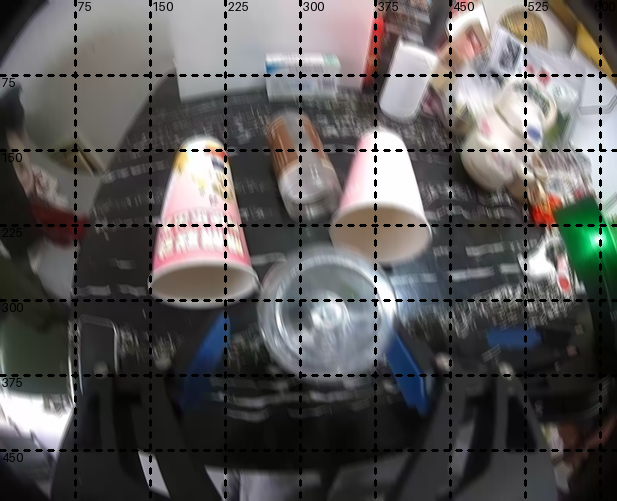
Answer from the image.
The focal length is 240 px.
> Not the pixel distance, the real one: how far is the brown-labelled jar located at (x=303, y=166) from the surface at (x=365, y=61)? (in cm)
Roughly 30.0 centimeters
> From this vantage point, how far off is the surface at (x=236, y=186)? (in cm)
Roughly 27.4 centimeters
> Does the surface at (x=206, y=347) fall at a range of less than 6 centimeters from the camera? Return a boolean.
False
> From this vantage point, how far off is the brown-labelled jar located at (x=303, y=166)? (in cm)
Roughly 21.3 centimeters
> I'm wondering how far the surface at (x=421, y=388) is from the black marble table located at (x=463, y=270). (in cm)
Roughly 23.1 centimeters
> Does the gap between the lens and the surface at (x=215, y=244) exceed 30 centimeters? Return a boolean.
False
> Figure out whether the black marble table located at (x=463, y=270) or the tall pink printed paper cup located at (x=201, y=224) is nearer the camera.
The tall pink printed paper cup
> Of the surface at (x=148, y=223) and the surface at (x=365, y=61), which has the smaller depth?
The surface at (x=148, y=223)
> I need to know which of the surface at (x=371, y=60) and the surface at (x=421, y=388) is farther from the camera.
The surface at (x=371, y=60)
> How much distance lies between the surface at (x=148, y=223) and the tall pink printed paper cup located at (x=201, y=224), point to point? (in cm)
Roughly 15.0 centimeters
